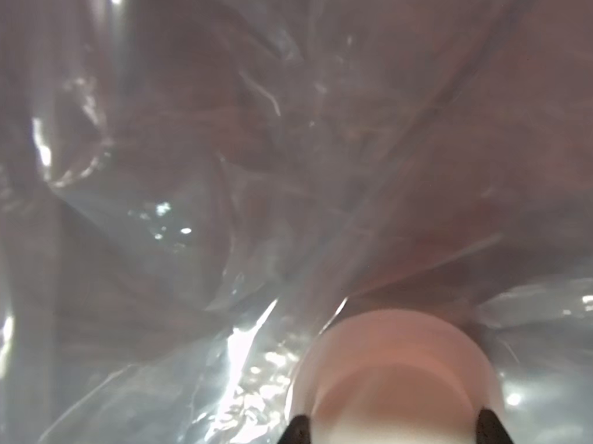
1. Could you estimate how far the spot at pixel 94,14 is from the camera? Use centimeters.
11.2 centimeters
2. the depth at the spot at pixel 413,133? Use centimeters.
8.9 centimeters
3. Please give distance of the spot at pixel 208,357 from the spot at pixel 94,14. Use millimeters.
90 millimeters
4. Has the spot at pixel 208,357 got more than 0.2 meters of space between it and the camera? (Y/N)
N
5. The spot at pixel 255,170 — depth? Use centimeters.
10.6 centimeters
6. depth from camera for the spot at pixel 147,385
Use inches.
5.3 inches
